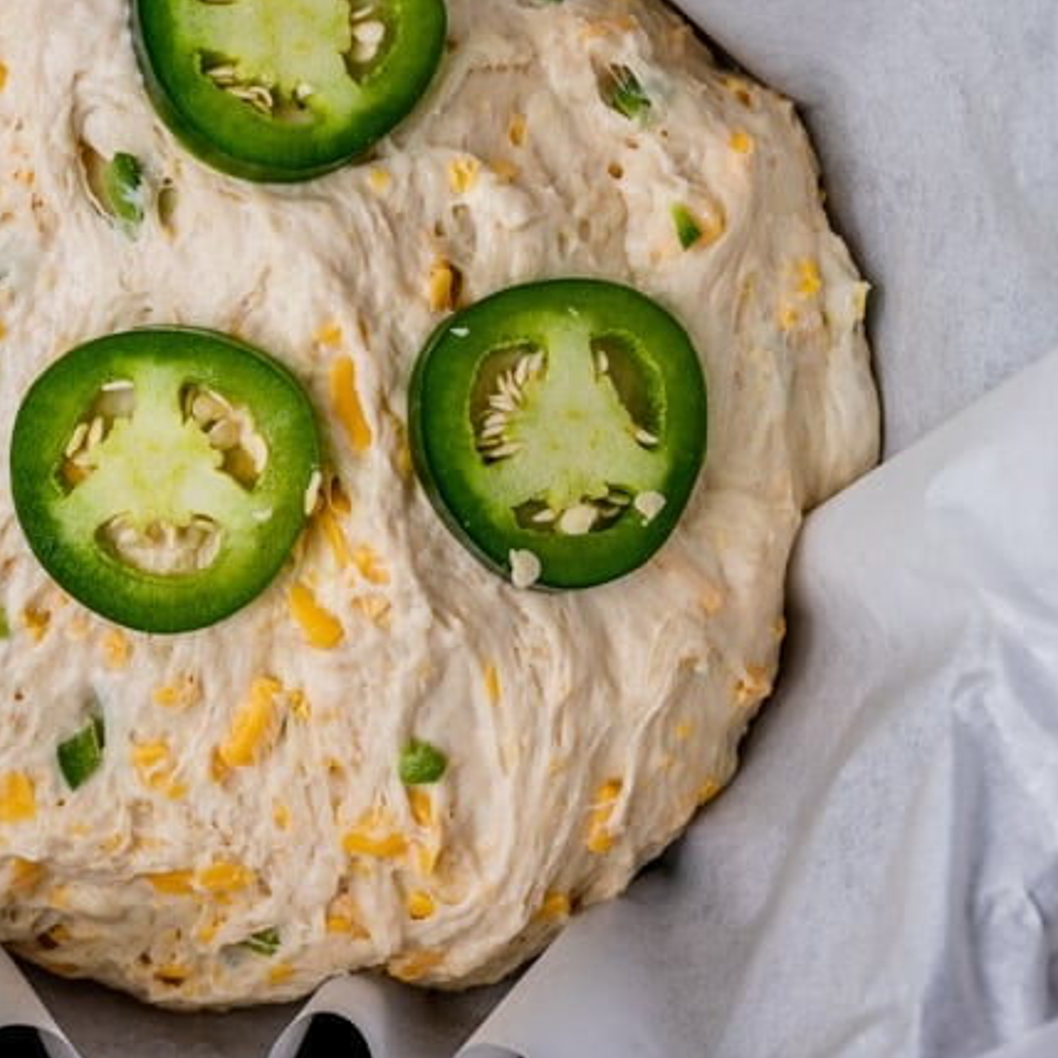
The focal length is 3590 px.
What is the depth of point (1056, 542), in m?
0.388
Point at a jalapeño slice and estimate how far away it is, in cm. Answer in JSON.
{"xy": [283, 21], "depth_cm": 40.6}
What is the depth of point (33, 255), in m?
0.409
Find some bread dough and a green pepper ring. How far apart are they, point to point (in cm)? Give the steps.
Bread dough: at (35, 275), depth ≈ 40.9 cm
Green pepper ring: at (161, 473), depth ≈ 39.9 cm
Offset across the image ≈ 2.6 cm
Depth offset = 40.9 − 39.9 = 1.0 cm
Total distance = √(offset across the image² + depth offset²) = √(2.6² + 1.0²) = 2.8 cm
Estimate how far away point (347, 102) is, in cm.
40.7
